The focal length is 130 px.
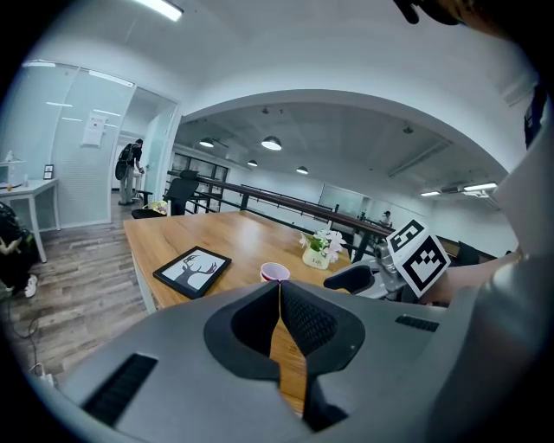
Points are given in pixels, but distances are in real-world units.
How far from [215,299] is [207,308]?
11mm

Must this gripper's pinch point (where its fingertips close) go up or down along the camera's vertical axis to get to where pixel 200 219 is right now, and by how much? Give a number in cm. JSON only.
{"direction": "up", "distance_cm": 5.2}

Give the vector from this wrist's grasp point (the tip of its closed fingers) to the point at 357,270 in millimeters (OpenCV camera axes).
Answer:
(143, 43, 104)

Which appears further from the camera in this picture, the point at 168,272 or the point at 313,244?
the point at 313,244

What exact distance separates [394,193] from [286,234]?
234.04 inches

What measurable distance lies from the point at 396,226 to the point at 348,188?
2.636 m

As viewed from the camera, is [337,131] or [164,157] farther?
[337,131]

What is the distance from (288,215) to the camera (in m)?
5.912

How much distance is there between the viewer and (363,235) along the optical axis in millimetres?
1008

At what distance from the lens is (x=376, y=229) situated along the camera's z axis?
925 millimetres

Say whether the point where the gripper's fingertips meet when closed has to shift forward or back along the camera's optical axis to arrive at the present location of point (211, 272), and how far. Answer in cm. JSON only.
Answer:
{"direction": "forward", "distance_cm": 24.3}

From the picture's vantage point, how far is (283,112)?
3.053 m

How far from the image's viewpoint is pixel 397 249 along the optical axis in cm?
13.5

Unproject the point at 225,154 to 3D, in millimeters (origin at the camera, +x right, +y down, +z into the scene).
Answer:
(-2341, -2905, 5287)

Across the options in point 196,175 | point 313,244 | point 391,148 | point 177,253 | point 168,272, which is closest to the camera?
point 168,272

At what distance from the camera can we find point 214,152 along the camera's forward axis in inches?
203.75

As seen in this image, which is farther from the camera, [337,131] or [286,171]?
[286,171]

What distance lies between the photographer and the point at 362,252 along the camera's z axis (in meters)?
1.027

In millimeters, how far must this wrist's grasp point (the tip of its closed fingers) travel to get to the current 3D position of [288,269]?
428

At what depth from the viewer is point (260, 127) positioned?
4.028 meters

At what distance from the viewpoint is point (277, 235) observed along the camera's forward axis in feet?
2.810

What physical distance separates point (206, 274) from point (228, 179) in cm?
660.3

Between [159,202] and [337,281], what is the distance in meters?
2.253

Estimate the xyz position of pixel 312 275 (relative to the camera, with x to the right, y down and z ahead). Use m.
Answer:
(0.140, 0.232, 0.502)

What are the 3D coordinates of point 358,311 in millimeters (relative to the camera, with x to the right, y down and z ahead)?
(43, 48, 54)

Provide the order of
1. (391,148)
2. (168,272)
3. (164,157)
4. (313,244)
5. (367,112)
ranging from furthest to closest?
(391,148), (367,112), (164,157), (313,244), (168,272)

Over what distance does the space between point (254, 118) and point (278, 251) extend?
14.928ft
